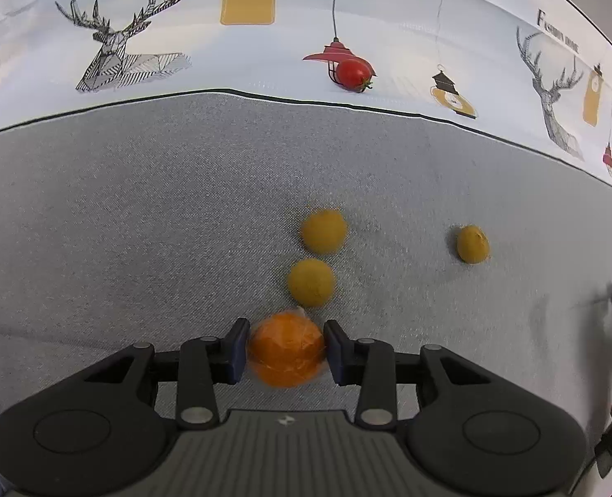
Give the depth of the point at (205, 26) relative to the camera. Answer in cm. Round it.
25cm

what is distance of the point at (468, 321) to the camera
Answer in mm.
182mm

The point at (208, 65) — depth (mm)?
232mm

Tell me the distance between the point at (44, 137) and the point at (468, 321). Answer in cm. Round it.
37cm

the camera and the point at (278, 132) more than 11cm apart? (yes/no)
Yes

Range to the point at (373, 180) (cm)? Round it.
21cm

